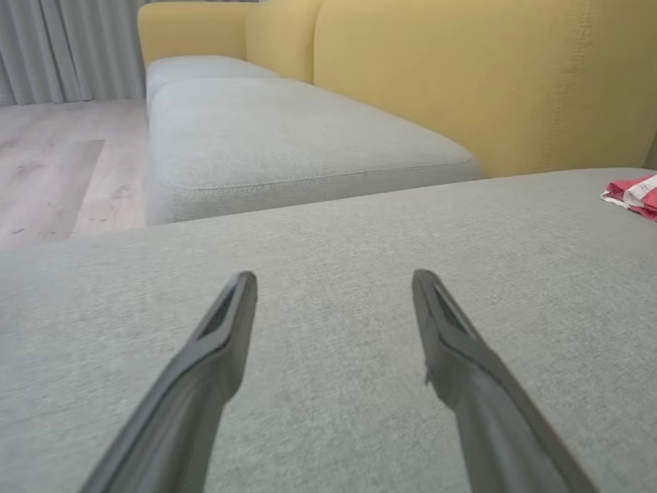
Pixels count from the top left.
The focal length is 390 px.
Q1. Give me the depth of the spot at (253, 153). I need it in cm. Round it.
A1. It's 60 cm away.

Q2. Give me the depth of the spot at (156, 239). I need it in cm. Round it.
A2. It's 31 cm away.

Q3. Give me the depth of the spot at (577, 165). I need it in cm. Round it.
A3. It's 68 cm away.

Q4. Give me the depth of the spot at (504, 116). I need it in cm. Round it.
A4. It's 71 cm away.

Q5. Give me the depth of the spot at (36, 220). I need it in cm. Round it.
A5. It's 122 cm away.

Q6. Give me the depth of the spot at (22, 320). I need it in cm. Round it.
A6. It's 21 cm away.

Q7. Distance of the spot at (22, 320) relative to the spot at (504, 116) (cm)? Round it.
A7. I'd say 75 cm.

